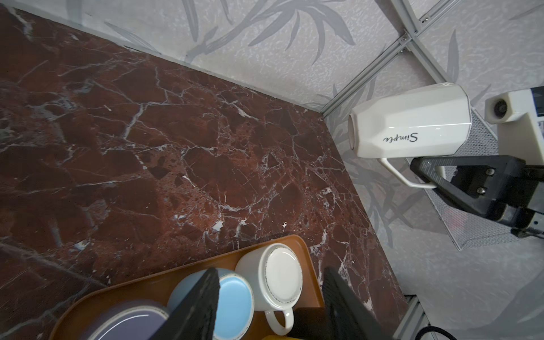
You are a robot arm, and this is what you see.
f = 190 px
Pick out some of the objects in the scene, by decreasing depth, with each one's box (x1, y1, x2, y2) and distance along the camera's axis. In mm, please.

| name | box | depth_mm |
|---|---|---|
| brown tray | [49, 235, 324, 340] | 251 |
| blue mug | [167, 268, 254, 340] | 198 |

